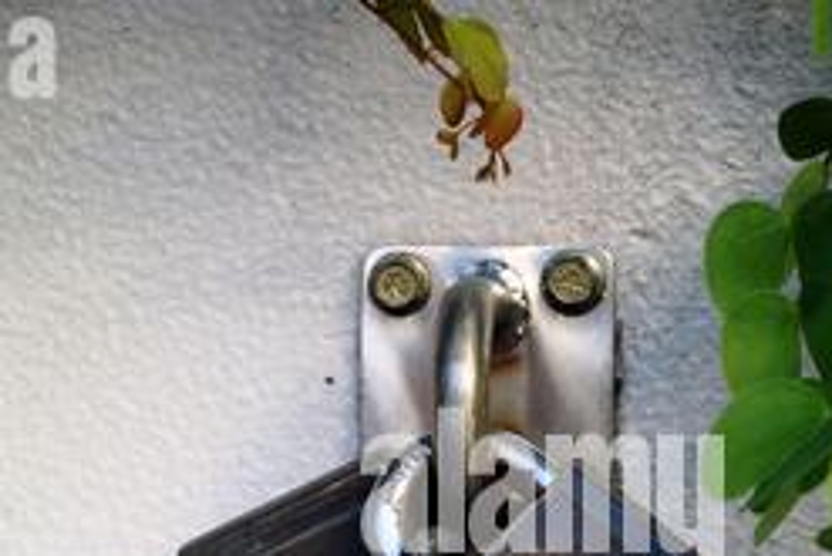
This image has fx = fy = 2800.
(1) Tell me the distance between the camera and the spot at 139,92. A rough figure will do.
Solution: 81 cm.
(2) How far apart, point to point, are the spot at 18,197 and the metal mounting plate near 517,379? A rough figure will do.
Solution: 16 cm.
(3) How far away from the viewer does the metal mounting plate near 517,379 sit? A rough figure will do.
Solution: 80 cm.
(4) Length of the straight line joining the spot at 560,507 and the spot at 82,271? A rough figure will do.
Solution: 17 cm.
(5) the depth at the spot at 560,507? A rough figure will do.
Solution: 73 cm.
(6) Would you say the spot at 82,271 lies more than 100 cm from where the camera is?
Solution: No.
